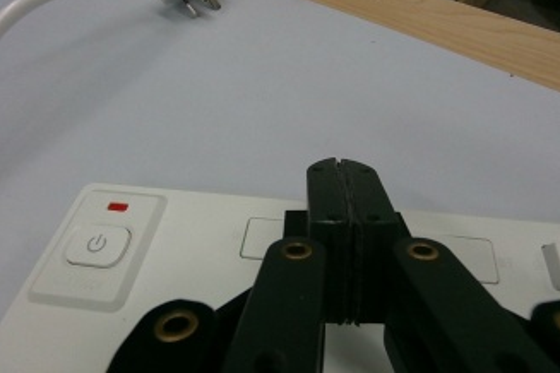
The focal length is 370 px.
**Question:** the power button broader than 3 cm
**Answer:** no

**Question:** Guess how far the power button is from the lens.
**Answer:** 11.3 cm

